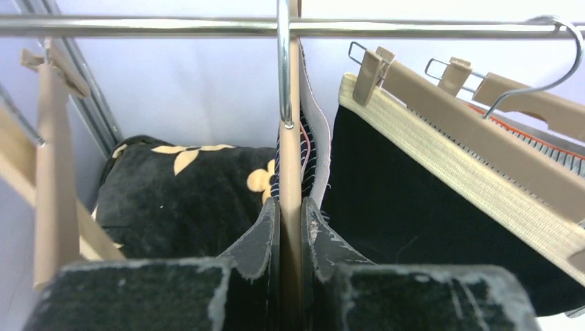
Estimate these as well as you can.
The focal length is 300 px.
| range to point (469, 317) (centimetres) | 3 |
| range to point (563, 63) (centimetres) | 55 |
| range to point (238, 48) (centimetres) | 52 |
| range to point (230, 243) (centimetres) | 48 |
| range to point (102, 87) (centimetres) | 56 |
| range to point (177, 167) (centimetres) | 54 |
